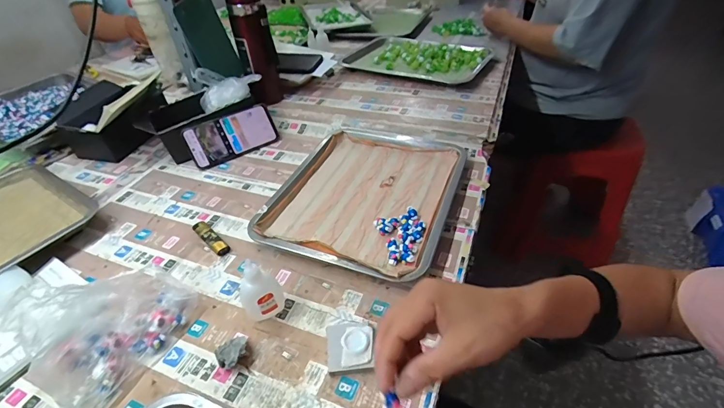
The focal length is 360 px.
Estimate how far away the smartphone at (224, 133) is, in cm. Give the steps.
Edge pixels: (190, 152), (273, 120)
Physical span across the view ≈ 17.2 cm
Span in pixels = √((273 - 190)² + (152 - 120)²) = 89 px
Distance from the camera = focal length · physical span / span in pixels = 360 · 17.2 / 89 = 69.6 cm
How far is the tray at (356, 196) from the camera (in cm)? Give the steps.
Edge pixels: (252, 217), (429, 268)
Physical span across the view ≈ 29.7 cm
Span in pixels = √((429 - 252)² + (268 - 217)²) = 184 px
Distance from the camera = focal length · physical span / span in pixels = 360 · 29.7 / 184 = 58.1 cm
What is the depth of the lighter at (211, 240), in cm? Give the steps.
Edge pixels: (196, 223), (226, 254)
Physical span across the view ≈ 6.4 cm
Span in pixels = √((226 - 196)² + (254 - 223)²) = 43 px
Distance from the camera = focal length · physical span / span in pixels = 360 · 6.4 / 43 = 53.6 cm
